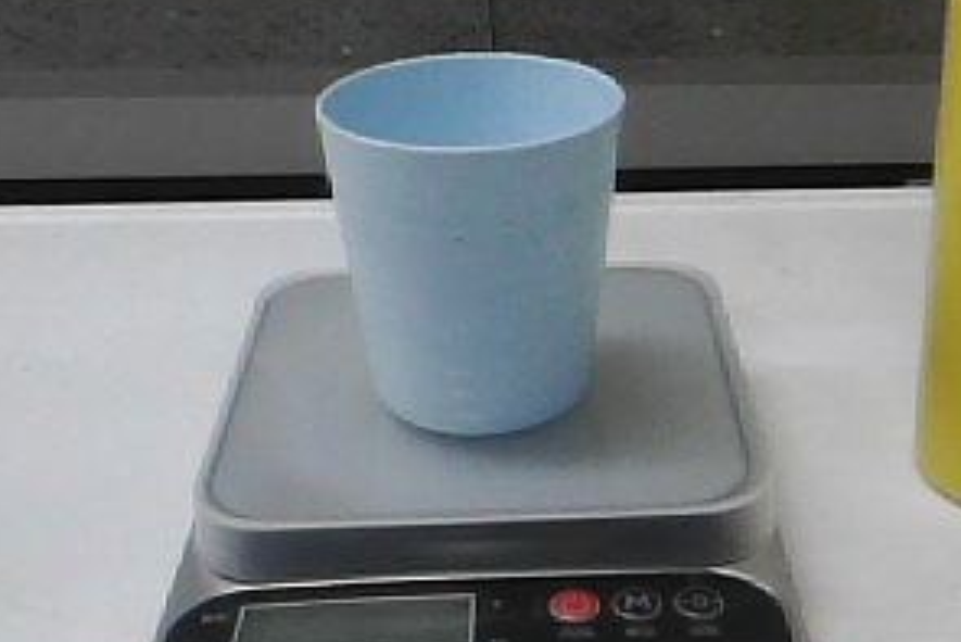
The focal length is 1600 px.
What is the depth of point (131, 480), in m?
0.465
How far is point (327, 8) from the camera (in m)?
0.628
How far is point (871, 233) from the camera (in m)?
0.630
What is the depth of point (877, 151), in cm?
67.2
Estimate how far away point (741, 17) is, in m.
0.633
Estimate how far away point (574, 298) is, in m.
0.395
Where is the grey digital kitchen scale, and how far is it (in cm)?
(366, 588), 37.7 cm
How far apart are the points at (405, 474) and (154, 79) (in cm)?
30.3
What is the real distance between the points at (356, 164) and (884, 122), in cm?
34.4
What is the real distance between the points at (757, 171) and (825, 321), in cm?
13.7
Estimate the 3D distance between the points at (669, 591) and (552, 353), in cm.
6.7
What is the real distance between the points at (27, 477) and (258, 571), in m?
0.125
